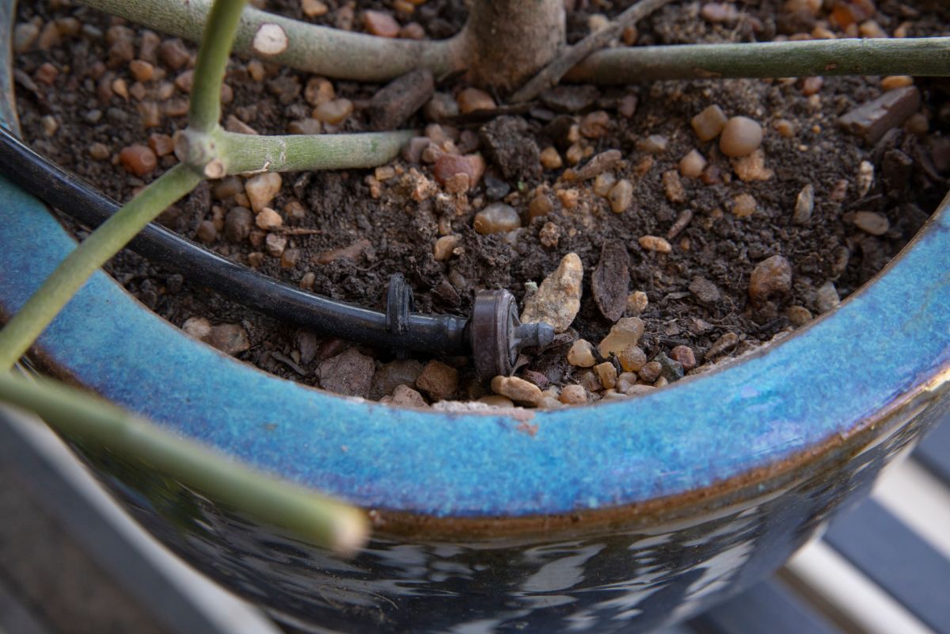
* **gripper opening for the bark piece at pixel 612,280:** 7 millimetres.
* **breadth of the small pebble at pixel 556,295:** 9 millimetres.
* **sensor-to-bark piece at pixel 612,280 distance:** 264 millimetres.
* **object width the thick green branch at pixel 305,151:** 6 millimetres.
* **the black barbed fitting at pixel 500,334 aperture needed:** 15 millimetres.
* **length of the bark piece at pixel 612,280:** 15 millimetres.
